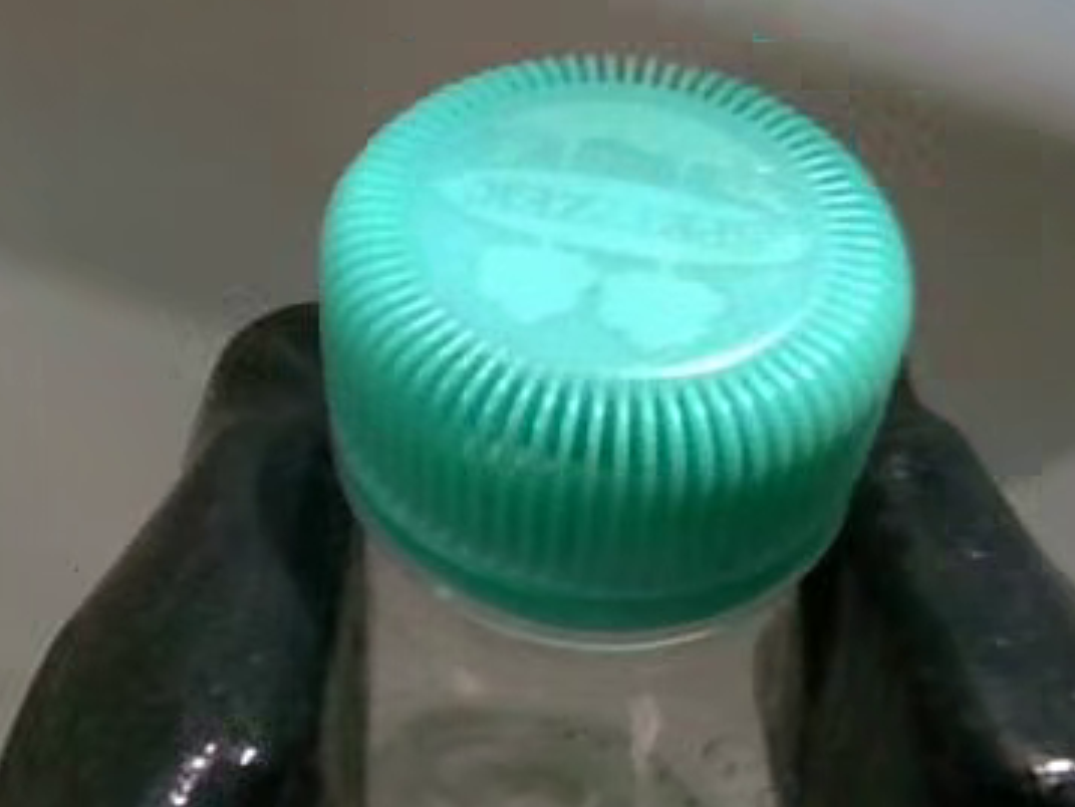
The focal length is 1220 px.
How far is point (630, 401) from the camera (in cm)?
6.0
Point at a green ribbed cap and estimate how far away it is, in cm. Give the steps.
Pixel: (621, 284)
Endpoints: (323, 344), (901, 344)
Size in the image = 901 - 323 = 578 px
Real size ~ 3.2 cm
Distance from the camera = focal length * real size / size in the image = 1220 * 3.2 / 578 = 6.8 cm
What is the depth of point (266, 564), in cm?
6.4
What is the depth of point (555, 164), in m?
0.072
